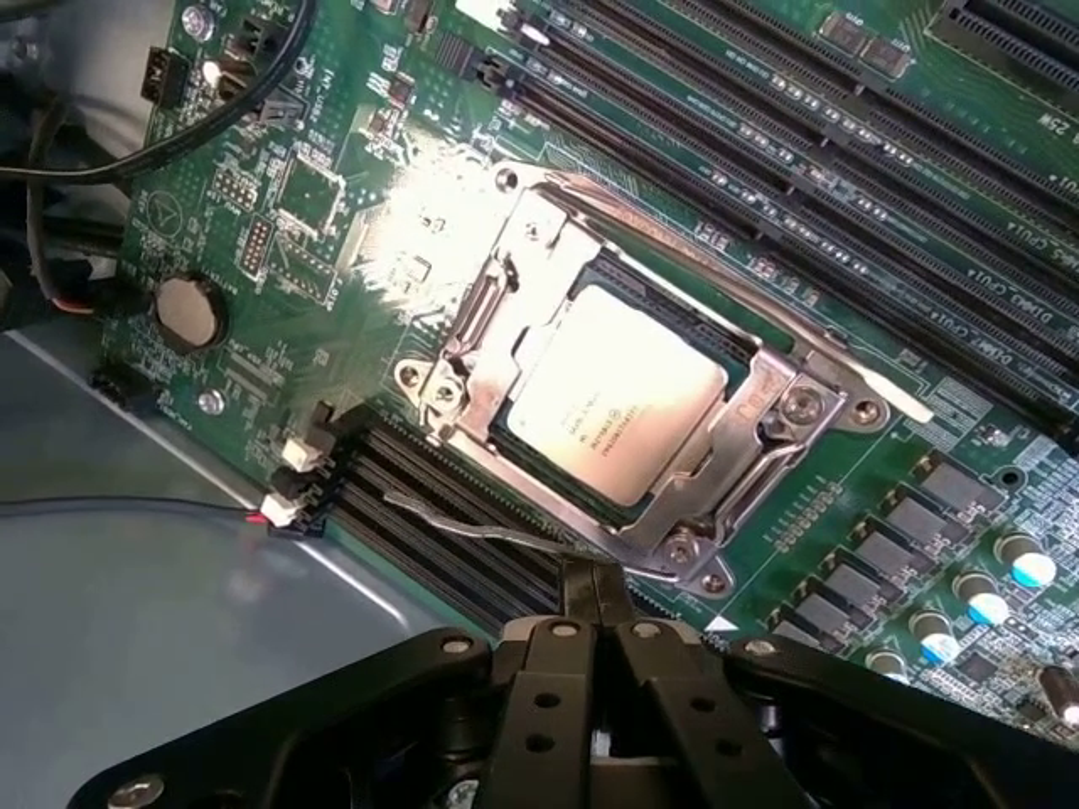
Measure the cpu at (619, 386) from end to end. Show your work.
Physical size ≈ 4.2 cm
Edges: (561, 469), (662, 326)
Apparent size = √((662 − 561)² + (469 − 326)²) = 175 px
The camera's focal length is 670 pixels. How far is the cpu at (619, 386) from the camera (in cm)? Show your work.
Distance = focal length × physical size / apparent size = 670 × 4.2 / 175 = 16.1 cm
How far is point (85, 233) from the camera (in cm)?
20.5
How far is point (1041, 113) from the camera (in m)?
0.117
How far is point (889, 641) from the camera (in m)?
0.158
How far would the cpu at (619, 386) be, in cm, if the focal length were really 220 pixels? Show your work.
Distance = focal length × physical size / apparent size = 220 × 4.2 / 175 = 5.3 cm
